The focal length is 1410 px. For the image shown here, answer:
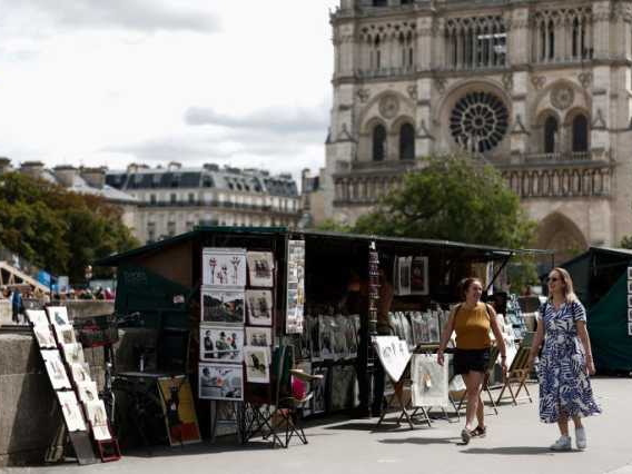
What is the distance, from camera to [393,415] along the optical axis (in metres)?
16.6

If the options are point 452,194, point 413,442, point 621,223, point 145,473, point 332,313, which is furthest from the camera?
point 621,223

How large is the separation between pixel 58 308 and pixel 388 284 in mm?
5754

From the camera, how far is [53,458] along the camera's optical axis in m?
12.3

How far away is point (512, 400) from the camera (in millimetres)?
18486

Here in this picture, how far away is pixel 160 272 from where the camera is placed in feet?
48.9

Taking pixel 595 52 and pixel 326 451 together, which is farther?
pixel 595 52

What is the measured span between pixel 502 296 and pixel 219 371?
762 centimetres

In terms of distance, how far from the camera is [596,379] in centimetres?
2257

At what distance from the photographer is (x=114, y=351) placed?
13417 mm

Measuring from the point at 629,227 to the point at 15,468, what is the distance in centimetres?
6802

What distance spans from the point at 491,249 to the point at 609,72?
6024cm

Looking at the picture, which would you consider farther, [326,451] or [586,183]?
[586,183]

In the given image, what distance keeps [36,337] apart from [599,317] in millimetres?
13802

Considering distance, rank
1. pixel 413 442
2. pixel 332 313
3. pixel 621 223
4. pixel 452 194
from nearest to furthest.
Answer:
pixel 413 442
pixel 332 313
pixel 452 194
pixel 621 223

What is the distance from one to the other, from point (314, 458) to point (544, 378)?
2502 mm

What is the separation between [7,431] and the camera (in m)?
11.9

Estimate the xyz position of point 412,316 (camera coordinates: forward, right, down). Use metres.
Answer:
(18.31, 1.25, 1.03)

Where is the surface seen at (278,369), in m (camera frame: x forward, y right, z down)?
(13.49, -0.36, 1.27)

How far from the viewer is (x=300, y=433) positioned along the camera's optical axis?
14.5 m

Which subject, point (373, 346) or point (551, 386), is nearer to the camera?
point (551, 386)

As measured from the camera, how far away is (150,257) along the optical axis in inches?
588

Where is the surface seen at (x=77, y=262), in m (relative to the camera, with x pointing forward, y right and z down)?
(76.07, -12.86, 1.35)
